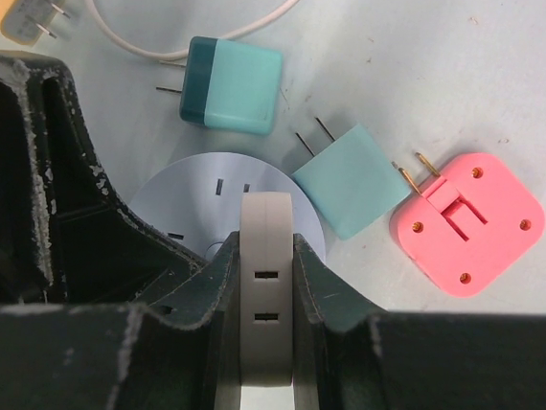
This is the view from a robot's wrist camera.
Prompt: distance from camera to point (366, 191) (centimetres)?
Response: 17.8 centimeters, roughly.

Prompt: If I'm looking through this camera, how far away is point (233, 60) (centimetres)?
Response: Maybe 17.4 centimeters.

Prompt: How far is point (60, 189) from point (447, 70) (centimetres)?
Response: Straight line: 19.2 centimeters.

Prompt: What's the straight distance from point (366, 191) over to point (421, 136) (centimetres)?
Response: Estimated: 5.2 centimeters.

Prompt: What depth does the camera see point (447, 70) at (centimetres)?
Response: Point (447, 70) sits about 19.8 centimeters away.

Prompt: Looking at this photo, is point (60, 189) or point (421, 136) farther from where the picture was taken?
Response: Point (421, 136) is farther.

